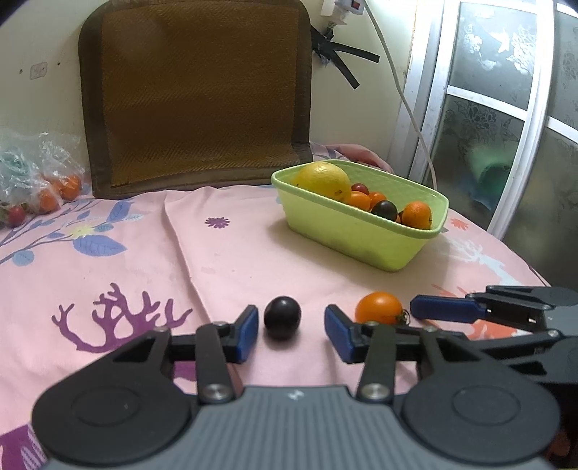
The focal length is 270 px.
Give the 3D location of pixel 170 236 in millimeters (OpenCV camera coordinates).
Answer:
(-115, -11, 229)

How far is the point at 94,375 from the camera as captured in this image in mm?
52

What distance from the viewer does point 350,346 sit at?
0.103 m

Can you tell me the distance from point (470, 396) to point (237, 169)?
1.313 ft

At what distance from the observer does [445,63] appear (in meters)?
0.444

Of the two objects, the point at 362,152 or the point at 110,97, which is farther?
the point at 362,152

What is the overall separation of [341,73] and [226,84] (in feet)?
0.773

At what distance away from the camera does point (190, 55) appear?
29.7 cm

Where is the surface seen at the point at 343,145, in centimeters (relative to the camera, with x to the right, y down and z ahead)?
(9.7, -21.4, 52.3)

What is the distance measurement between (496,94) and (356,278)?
0.528 m

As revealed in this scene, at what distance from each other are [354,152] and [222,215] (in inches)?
14.29

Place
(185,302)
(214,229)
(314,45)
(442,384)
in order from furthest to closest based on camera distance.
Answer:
(314,45), (214,229), (185,302), (442,384)

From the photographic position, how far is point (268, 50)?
344 mm

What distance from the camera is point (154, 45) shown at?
0.859 ft

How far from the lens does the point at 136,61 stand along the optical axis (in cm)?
26.3

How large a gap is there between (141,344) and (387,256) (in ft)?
0.639

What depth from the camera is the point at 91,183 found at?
1.033ft

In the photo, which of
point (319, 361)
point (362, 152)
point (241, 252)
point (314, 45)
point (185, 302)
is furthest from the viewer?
point (362, 152)

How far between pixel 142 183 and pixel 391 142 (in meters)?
0.556

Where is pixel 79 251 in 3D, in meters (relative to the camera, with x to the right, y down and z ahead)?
(-0.202, 0.003, 0.191)

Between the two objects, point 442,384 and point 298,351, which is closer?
point 442,384

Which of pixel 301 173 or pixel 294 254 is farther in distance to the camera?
pixel 301 173

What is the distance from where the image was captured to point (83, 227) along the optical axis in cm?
22.5
